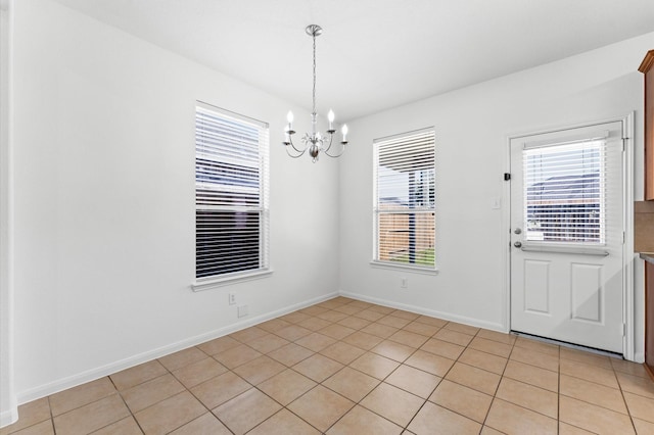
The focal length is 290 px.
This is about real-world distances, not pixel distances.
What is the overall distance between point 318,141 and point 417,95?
1949 millimetres

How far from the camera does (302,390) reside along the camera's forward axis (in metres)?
2.16

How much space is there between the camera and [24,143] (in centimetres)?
204

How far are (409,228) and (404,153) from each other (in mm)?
1041

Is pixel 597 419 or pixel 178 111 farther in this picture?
pixel 178 111

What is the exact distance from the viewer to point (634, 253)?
2.57m

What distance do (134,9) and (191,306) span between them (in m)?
2.57

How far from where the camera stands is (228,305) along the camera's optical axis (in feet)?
10.6

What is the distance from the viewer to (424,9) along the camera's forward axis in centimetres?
221

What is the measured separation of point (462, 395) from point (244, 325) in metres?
2.30

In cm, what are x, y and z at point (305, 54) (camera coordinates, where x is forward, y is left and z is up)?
(281, 21, 156)

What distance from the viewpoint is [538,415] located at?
187 cm

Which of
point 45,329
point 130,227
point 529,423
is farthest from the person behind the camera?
point 130,227

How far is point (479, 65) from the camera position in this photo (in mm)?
3004

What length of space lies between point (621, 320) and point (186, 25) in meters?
4.50

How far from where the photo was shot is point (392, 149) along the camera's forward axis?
4227 mm

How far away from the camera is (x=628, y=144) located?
256 centimetres

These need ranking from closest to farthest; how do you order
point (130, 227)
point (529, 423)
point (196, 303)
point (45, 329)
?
point (529, 423), point (45, 329), point (130, 227), point (196, 303)

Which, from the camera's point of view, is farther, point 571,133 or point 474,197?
point 474,197

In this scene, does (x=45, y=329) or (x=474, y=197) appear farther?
(x=474, y=197)

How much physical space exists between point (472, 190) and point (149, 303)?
11.7 feet

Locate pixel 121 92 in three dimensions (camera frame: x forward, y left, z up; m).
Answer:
(2.47, 1.73, 1.05)

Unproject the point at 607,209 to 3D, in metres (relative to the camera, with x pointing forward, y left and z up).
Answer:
(2.68, -2.55, 0.07)
